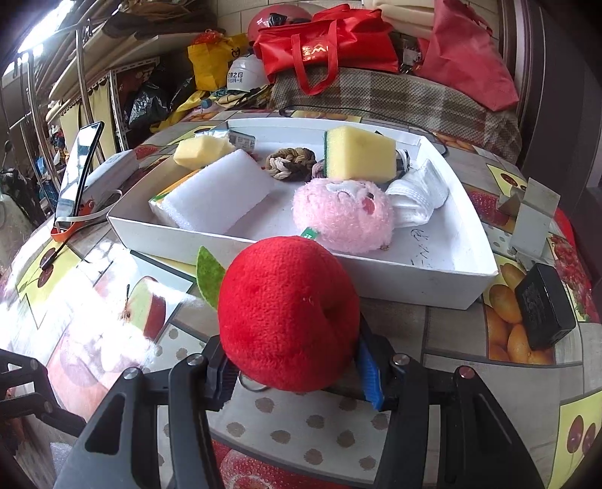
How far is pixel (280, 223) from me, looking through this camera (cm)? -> 18.8 cm
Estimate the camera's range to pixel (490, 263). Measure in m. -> 0.108 m
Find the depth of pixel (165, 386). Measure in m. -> 0.063 m
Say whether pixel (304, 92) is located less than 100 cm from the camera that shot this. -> yep
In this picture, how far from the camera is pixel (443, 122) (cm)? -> 42.5 cm
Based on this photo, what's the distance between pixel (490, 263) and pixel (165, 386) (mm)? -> 178 mm
